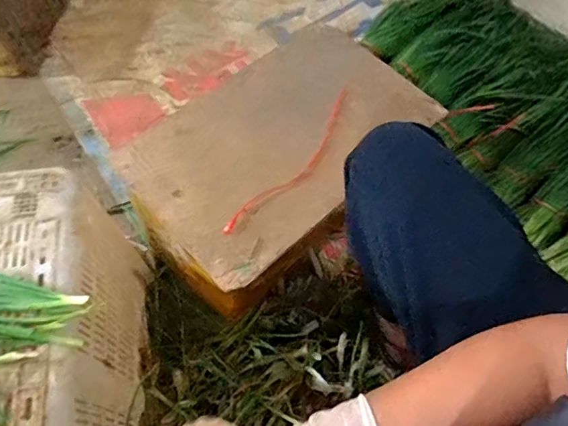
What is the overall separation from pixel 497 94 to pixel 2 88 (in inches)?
44.96

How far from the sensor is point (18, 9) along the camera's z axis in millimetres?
1087

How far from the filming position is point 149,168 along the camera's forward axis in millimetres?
695

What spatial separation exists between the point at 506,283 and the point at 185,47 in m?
1.012

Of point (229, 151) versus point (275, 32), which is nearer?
point (229, 151)

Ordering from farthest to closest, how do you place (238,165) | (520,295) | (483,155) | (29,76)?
(29,76) > (483,155) > (238,165) > (520,295)

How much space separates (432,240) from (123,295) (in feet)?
1.646

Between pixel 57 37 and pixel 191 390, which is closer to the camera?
pixel 191 390

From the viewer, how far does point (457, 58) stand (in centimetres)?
100.6

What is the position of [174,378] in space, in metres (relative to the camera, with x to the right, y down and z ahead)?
(-0.184, 0.278, 0.784)

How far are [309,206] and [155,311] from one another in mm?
394

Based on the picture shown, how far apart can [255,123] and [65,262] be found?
35.2 centimetres

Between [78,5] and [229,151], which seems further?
[78,5]

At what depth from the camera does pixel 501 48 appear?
1.022m

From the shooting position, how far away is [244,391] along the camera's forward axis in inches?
28.97

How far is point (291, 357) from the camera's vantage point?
780mm

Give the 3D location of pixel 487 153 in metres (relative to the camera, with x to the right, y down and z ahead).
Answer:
(0.411, -0.120, 0.961)

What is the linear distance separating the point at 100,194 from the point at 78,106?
0.253 metres

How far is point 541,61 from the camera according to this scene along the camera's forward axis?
102.8 cm

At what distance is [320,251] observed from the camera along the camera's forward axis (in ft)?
3.182

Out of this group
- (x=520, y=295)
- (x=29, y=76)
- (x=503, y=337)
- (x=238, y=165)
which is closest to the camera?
(x=503, y=337)

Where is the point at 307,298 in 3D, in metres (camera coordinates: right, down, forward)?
(0.044, 0.165, 0.910)

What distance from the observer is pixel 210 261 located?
63.6cm
